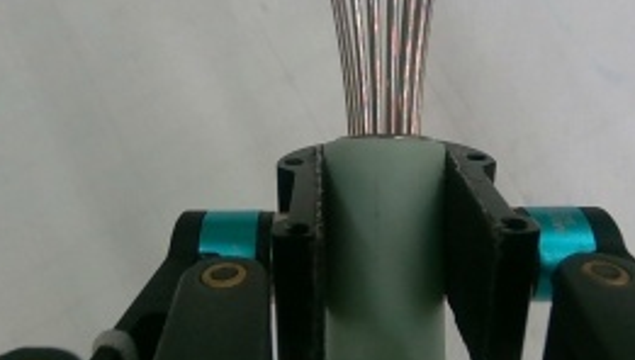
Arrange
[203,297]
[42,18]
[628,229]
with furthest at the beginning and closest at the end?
1. [42,18]
2. [628,229]
3. [203,297]

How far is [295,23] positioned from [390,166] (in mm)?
143

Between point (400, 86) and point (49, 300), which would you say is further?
point (49, 300)

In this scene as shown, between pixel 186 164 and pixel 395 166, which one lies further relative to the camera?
pixel 186 164

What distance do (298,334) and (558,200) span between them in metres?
0.16

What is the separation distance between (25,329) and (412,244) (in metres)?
0.18

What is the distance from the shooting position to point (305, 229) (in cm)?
7.6

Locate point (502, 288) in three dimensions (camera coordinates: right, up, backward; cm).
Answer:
(2.6, -1.5, -7.4)

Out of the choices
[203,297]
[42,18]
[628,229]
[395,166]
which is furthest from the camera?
[42,18]

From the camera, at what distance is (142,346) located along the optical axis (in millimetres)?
69

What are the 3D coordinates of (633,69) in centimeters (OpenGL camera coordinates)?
(12.8, 4.5, -20.9)

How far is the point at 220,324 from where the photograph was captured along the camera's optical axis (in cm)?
6.1

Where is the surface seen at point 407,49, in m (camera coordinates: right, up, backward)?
(0.017, 0.024, -0.098)

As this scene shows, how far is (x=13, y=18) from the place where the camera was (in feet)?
0.73

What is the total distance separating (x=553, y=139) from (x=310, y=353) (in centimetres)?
16.5

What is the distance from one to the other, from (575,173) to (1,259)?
0.23 metres

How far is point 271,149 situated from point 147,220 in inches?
2.21

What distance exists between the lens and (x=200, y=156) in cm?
21.2

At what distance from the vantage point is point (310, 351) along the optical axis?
78mm

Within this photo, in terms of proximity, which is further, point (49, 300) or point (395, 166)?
point (49, 300)

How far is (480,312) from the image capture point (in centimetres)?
7.9

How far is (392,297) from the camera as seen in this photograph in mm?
89

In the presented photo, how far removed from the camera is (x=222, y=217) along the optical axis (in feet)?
0.28
